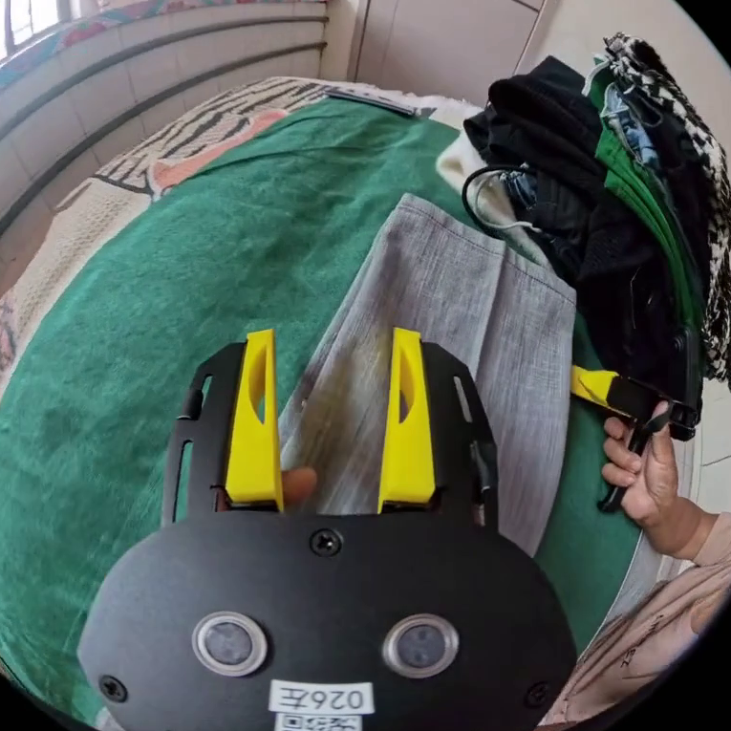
Query: Does the camera see the surface at (173, 279) at a greater distance than the surface at (242, 121)? Yes or no?
Result: No
Query: Does the camera see the surface at (242, 166) at a greater distance than the surface at (221, 290)? Yes or no?
Result: Yes
Query: From this vantage point, how far off is the surface at (559, 237) in inches? Round it.
Result: Approx. 10 in
Query: Does the surface at (514, 161) lie beyond 6.9 in of the camera? Yes or no?
Result: Yes
Query: If I'm looking through this camera, how far away is the surface at (526, 203) in inches? Round it.
Result: Approx. 11 in
Query: Could you work out the distance between the surface at (221, 290) and the surface at (559, 237) in inches? Round it.
Result: Approx. 14 in
